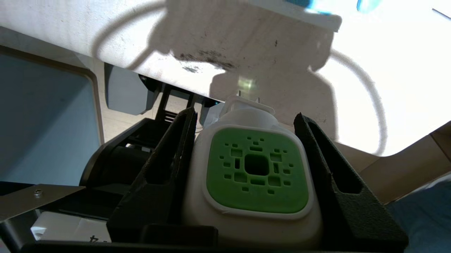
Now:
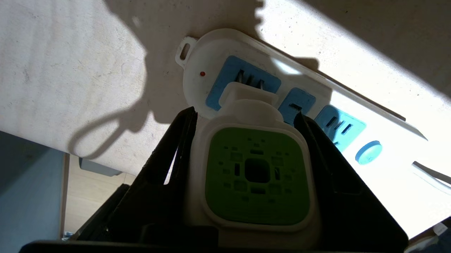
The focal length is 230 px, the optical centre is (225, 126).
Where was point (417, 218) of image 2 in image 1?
[439, 107]
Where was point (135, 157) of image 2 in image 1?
[125, 43]
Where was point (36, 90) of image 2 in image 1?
out of view
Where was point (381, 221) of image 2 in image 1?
on the gripper
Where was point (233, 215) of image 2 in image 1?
on the gripper
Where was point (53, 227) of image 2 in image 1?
hidden
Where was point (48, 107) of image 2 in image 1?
out of view
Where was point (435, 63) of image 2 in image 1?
out of view
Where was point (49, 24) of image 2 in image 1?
out of view
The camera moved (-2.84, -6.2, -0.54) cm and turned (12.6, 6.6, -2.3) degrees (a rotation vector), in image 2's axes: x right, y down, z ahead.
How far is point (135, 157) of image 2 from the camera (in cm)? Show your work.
Match in image 1: (125, 43)
Lens distortion: small
With the camera's turn undone = (125, 43) rotated by (-12.6, -6.6, 2.3) degrees = (101, 89)
Disparity in y = 89 - 157 = -68 px
Pixels from centre = 89 - 126 = -37 px
Depth = (focal length * move down - pixels from centre * move ahead) / disparity = (230 * (-6.2) - (-37) * (-0.54)) / (-68) = (-1426 - 19.98) / (-68) = -1445.98 / (-68) = 21.3 cm
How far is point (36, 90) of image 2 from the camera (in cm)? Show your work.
Match in image 1: out of view, so can't triangulate
Depth by eye ≈ 17.1 cm
